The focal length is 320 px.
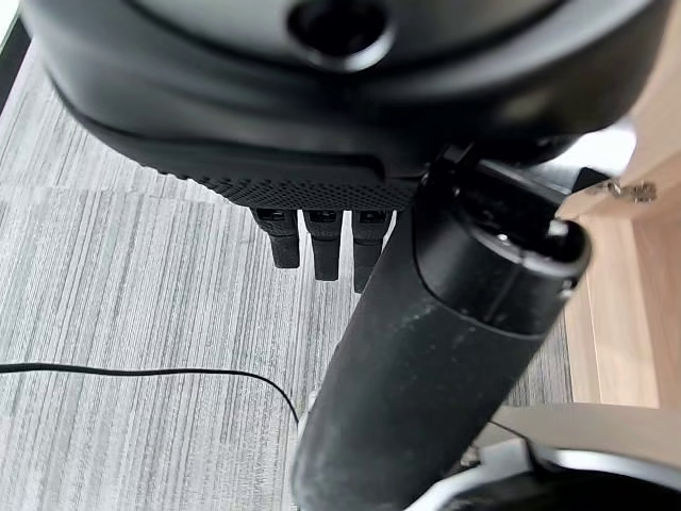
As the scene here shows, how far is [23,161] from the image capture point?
2.223 ft

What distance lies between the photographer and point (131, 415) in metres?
0.56

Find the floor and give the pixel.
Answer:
(128, 286)

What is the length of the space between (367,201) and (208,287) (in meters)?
0.63

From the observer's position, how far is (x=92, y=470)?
1.753ft

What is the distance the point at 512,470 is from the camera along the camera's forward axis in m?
0.08

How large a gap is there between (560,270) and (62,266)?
82.4 cm

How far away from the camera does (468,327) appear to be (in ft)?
0.20

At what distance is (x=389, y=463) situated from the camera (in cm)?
8.0

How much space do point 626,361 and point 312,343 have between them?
570 mm

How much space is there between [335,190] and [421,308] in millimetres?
33

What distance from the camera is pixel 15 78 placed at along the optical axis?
70.5cm

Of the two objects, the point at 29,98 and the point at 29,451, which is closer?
the point at 29,451

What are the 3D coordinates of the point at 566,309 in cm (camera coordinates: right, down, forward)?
(42.2, 8.5, 65.0)

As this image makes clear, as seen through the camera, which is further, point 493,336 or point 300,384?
point 300,384

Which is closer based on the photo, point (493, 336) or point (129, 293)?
point (493, 336)

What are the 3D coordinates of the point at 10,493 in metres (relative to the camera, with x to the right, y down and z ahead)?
(-0.561, 0.368, 0.505)

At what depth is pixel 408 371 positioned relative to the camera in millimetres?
68
